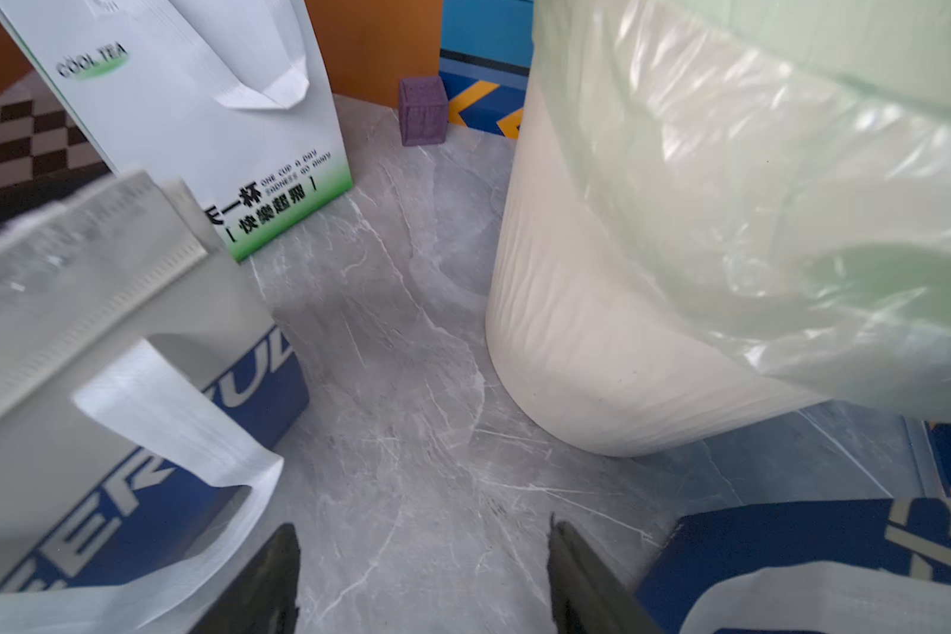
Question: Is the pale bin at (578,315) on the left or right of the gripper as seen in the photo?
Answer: Right

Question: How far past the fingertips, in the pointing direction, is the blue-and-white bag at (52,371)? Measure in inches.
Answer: 1.3 inches

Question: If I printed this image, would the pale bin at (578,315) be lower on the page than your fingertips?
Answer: No

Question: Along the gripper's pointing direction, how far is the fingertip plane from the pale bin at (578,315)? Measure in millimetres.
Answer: 133 millimetres

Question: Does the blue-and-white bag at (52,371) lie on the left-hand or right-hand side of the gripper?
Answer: Left

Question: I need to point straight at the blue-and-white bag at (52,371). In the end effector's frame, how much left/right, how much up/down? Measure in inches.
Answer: Left 4.3 inches, up 0.9 inches

